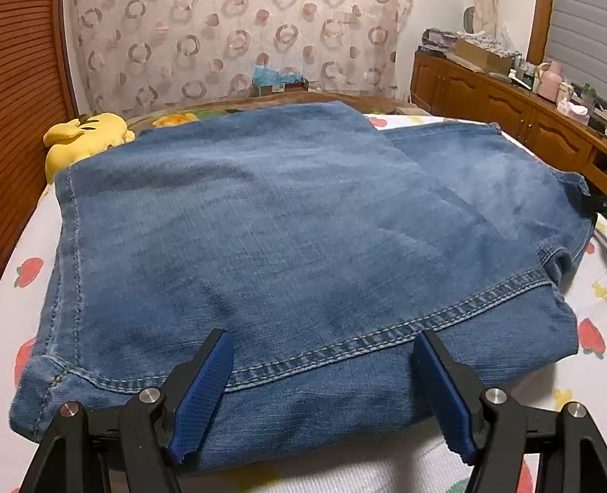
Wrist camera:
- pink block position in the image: No pink block visible
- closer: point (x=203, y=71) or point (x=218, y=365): point (x=218, y=365)
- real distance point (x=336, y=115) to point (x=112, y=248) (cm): 21.2
